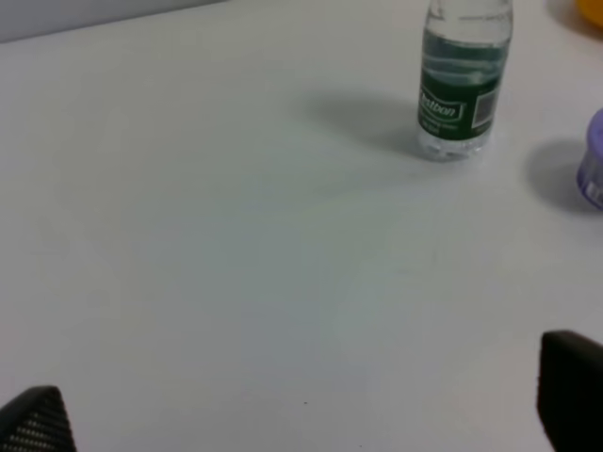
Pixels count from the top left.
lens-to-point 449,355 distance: 369 millimetres
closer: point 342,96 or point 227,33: point 342,96
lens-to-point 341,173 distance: 483 millimetres
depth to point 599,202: 429 millimetres
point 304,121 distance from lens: 530 millimetres
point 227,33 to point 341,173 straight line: 253 millimetres
